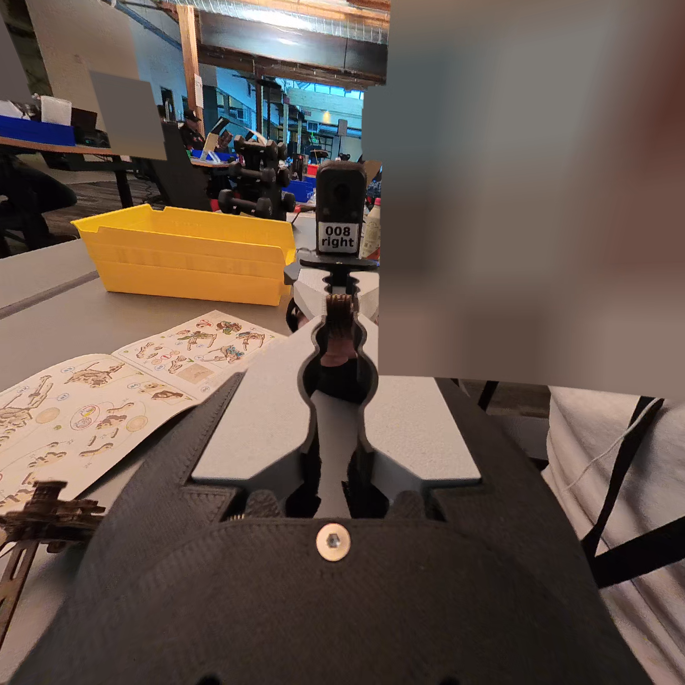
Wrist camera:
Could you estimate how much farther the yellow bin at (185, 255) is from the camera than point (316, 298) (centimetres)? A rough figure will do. 25
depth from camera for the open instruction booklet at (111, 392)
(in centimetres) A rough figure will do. 26
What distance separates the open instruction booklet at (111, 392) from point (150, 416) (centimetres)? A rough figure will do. 5
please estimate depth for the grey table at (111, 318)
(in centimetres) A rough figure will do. 38
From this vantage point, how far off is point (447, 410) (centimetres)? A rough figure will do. 8
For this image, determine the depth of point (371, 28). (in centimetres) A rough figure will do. 423
